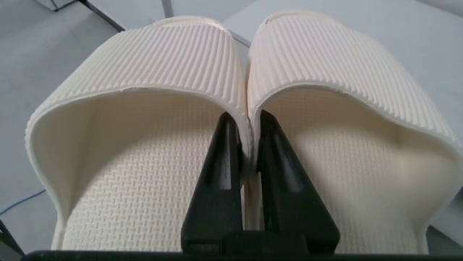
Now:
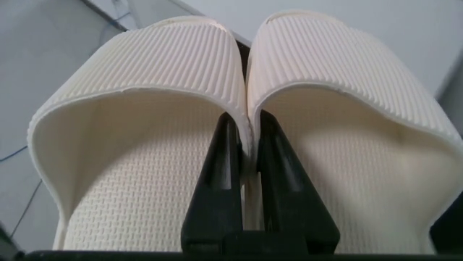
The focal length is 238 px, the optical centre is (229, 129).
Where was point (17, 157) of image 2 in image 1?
[46, 198]
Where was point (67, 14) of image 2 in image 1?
[90, 43]
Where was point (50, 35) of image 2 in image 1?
[74, 64]
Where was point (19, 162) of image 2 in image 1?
[47, 203]
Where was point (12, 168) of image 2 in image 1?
[41, 211]
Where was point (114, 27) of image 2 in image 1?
hidden
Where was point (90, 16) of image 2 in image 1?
hidden
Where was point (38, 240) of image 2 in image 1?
out of view
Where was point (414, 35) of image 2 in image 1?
out of view
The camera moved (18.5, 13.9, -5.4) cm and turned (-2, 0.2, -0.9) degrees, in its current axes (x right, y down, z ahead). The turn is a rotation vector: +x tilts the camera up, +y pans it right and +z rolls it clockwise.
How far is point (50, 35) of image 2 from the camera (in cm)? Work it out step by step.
In image 1: (74, 64)
Lens distortion: small
Without the rotation = (74, 64) rotated by (2, -0.2, 0.9) degrees = (72, 52)
Disparity in x = 72 - 50 = 22 px
Pixels from centre = 72 - 229 = -157 px
Depth = (focal length * move right - pixels from centre * move ahead) / disparity = (238 * 18.5 - (-157) * (-5.4)) / 22 = (4403 - 847.8) / 22 = 3555.2 / 22 = 161.6 cm
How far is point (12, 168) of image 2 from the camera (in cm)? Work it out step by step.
In image 1: (41, 211)
Lens distortion: small
Without the rotation = (41, 211) rotated by (2, -0.2, 0.9) degrees = (41, 199)
Disparity in y = 199 - 168 = 31 px
Pixels from centre = 199 - 129 = 70 px
Depth = (focal length * move down - pixels from centre * move ahead) / disparity = (238 * 13.9 - 70 * (-5.4)) / 31 = (3308.2 - (-378)) / 31 = 3686.2 / 31 = 118.9 cm
